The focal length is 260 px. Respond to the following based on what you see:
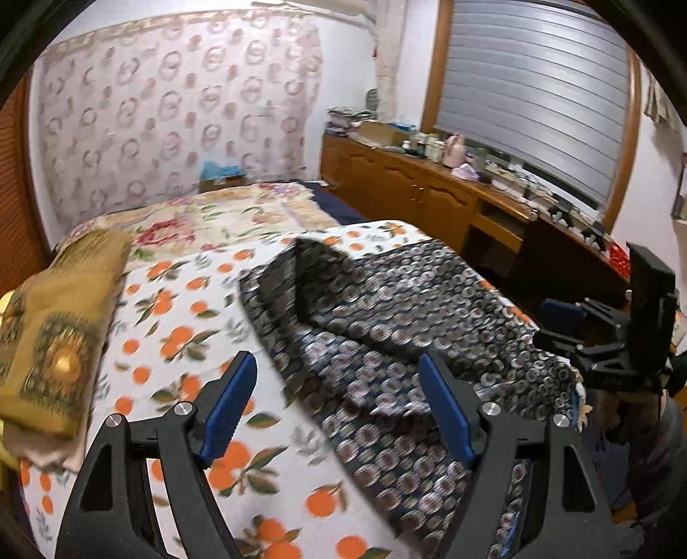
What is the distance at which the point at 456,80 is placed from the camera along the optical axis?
1.243 m

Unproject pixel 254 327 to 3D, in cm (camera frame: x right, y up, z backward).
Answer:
(-8.0, -3.7, -25.4)

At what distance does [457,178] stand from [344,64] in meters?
1.400

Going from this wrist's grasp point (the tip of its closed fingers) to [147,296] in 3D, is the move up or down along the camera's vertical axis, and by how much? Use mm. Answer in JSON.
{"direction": "up", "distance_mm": 27}

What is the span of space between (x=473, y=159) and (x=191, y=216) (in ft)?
5.180

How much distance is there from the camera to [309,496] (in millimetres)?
142

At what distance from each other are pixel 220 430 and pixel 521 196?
1640 mm

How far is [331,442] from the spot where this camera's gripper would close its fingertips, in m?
0.091

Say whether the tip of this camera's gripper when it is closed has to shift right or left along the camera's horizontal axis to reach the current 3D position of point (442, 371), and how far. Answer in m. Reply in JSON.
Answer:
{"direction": "right", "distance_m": 0.043}

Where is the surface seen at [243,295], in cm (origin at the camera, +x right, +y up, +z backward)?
(-10.0, -0.6, -27.7)

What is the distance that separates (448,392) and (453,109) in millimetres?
1974

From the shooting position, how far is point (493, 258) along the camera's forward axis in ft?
4.167

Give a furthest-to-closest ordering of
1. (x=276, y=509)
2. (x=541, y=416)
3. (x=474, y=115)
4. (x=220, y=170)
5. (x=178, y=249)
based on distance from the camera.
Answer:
(x=220, y=170) → (x=474, y=115) → (x=178, y=249) → (x=541, y=416) → (x=276, y=509)

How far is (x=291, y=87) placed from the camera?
4.987ft

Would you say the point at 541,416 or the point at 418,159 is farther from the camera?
the point at 418,159

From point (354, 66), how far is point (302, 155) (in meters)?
0.924

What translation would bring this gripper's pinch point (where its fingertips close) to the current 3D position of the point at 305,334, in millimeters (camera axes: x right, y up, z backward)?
(-26, -5, -104)

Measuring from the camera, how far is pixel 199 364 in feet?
0.687

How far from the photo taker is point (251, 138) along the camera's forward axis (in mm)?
1631

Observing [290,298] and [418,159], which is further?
[418,159]

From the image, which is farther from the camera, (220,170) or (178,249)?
(220,170)

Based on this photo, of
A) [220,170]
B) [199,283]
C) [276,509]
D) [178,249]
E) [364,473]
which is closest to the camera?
[276,509]

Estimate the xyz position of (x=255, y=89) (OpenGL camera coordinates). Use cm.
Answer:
(-56.5, 140.1, -141.0)

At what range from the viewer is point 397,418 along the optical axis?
18.5 centimetres

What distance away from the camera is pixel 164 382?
0.186 m

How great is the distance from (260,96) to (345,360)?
1968 mm

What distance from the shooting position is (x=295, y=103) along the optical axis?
5.297ft
